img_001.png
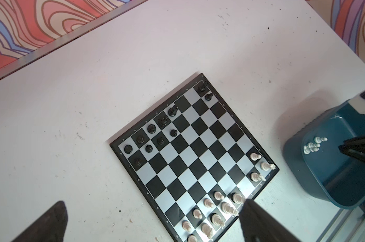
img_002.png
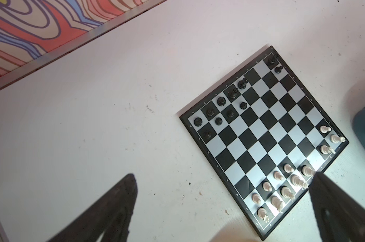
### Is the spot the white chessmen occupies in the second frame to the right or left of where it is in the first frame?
right

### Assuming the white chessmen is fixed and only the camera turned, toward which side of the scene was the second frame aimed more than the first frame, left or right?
left

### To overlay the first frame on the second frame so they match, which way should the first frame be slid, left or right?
right

